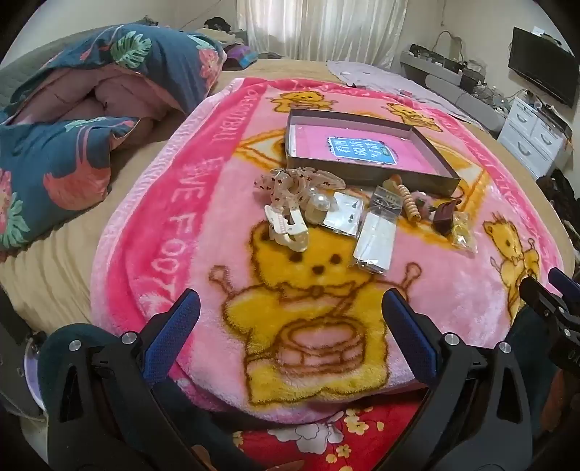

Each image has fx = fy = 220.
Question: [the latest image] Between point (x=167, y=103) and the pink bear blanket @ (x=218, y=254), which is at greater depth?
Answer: Point (x=167, y=103).

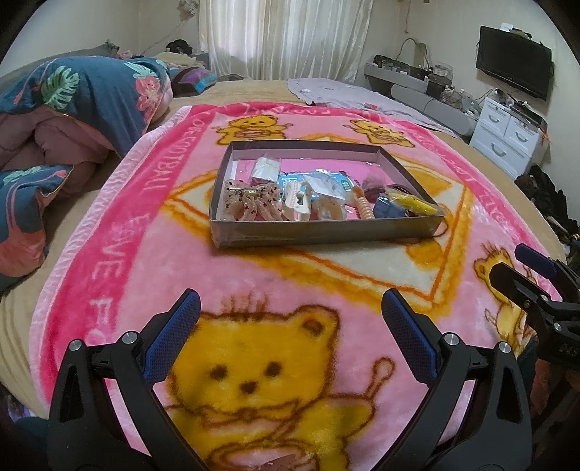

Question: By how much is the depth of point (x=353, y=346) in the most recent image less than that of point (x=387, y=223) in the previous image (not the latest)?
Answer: 8.1 cm.

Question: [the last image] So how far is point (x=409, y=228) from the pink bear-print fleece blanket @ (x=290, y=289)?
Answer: Approximately 17.2 cm.

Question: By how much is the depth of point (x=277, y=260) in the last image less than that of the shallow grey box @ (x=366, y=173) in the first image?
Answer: 6.6 cm.

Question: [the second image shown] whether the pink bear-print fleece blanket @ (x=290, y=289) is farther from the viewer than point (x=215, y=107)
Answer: No.

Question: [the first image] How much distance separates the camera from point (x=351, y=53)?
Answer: Approximately 204.5 cm.

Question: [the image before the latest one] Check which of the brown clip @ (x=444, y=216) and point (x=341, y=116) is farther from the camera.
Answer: Point (x=341, y=116).

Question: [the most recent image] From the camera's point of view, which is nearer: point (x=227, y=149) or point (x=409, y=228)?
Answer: Point (x=409, y=228).

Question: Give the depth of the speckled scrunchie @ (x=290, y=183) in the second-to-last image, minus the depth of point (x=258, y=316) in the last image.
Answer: 6.0 cm.

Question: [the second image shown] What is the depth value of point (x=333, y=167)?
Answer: Approximately 39.4 cm.

